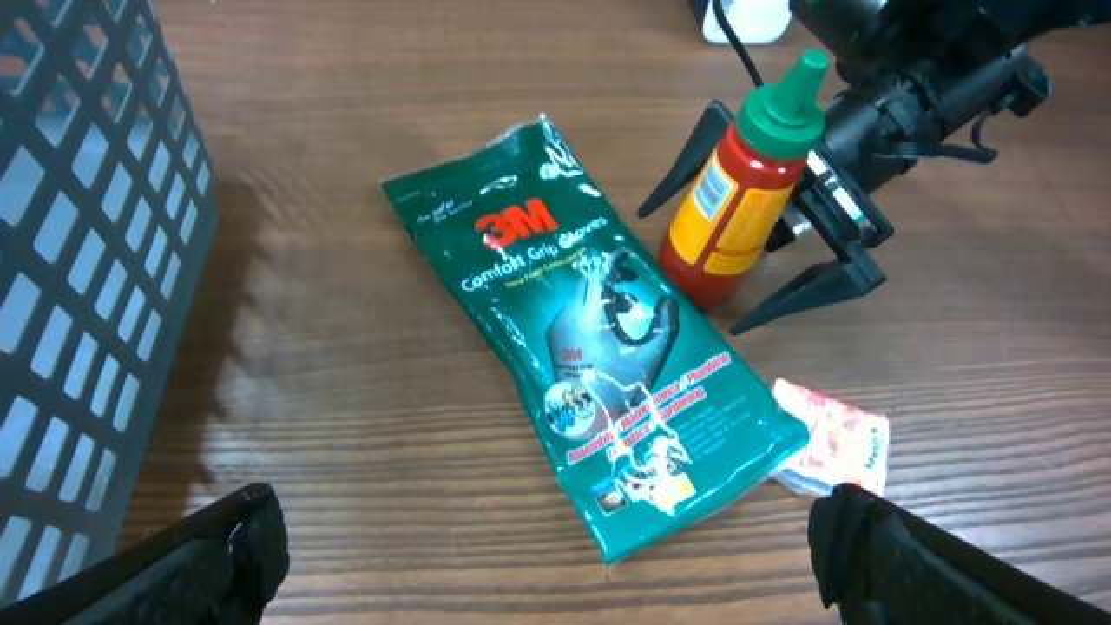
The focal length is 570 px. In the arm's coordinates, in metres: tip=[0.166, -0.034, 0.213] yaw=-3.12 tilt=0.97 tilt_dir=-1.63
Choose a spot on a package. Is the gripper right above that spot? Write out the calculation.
Package: pixel (665, 431)
Spot straight below the gripper: (502, 590)
Gap right in the picture ≈ 0.086 m
Gap up in the picture ≈ 0.081 m
Picture right, in the arm's axes = (cos(yaw), sin(yaw)) = (cos(-3.12), sin(-3.12)) = (-1.000, -0.022)
Picture up, in the arm's axes = (-sin(yaw), cos(yaw)) = (0.022, -1.000)
Move = gap right * picture right + gap up * picture up = 0.086 * (-1.000, -0.022) + 0.081 * (0.022, -1.000) = (-0.084, -0.083) m
New position = tip + move = (0.166, -0.034) + (-0.084, -0.083) = (0.082, -0.117) m
Length of the move = sqrt((-0.084)^2 + (-0.083)^2) = 0.118 m
Lined up (within 0.02 m)? 0.118 >= 0.02, so no
